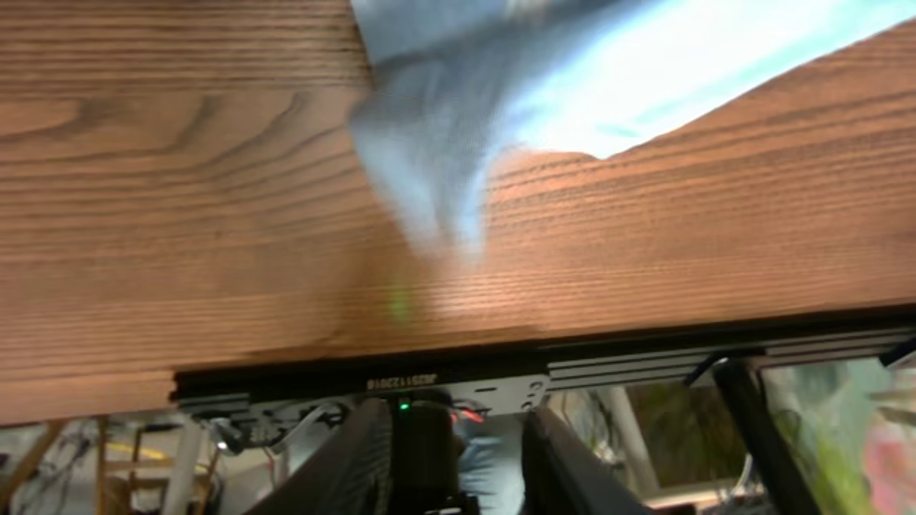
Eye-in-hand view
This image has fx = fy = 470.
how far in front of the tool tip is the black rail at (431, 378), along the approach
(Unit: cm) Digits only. 17.0
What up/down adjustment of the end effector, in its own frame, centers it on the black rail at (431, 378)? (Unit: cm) 13.4 down
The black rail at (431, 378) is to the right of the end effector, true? No
